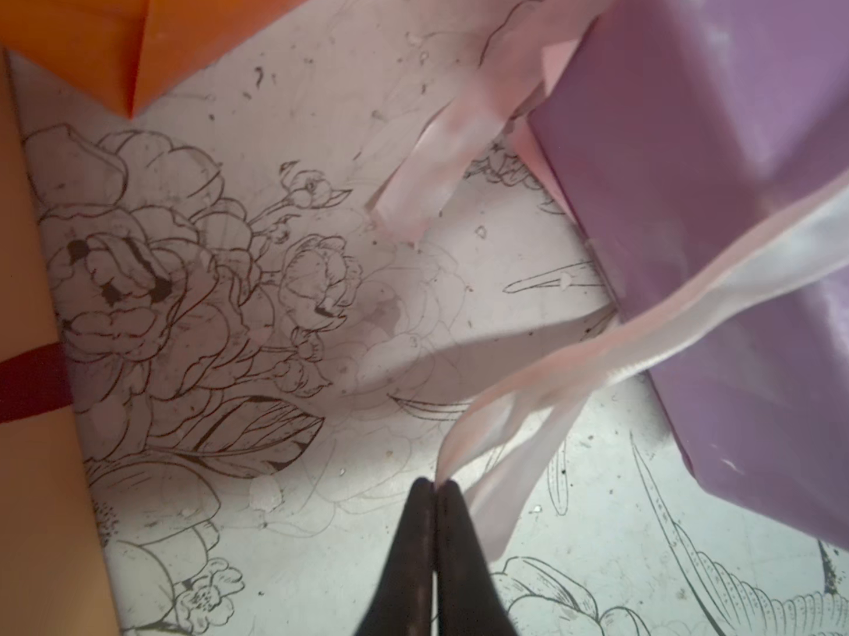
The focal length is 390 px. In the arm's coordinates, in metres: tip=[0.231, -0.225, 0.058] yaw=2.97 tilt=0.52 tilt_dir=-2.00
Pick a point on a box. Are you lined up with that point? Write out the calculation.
Box: pixel (806, 119)
Spot straight below the gripper: (420, 432)
Error right in the picture ≈ 0.067 m
Error up in the picture ≈ 0.078 m
Picture right, in the arm's axes = (cos(yaw), sin(yaw)) = (cos(2.97), sin(2.97)) = (-0.985, 0.171)
Picture up, in the arm's axes = (-sin(yaw), cos(yaw)) = (-0.171, -0.985)
Move = error right · picture right + error up · picture up = 0.067 · (-0.985, 0.171) + 0.078 · (-0.171, -0.985) = (-0.079, -0.065) m
Target = tip + move = (0.231, -0.225) + (-0.079, -0.065) = (0.152, -0.290) m
Length of the move = √((-0.079)² + (-0.065)²) = 0.102 m
Lined up (within 0.02 m)? 0.102 ≥ 0.02, so no
